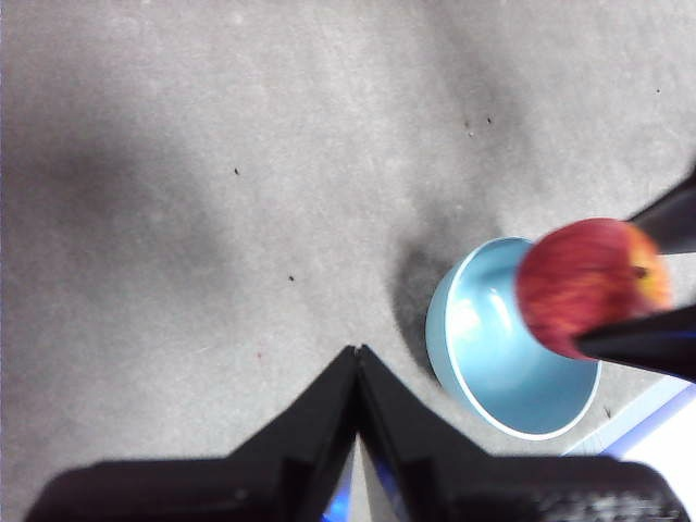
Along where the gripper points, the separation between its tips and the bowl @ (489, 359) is 19 cm.
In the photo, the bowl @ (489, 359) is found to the right of the gripper.
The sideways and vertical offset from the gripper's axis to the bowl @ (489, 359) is 9 cm right and 11 cm down.
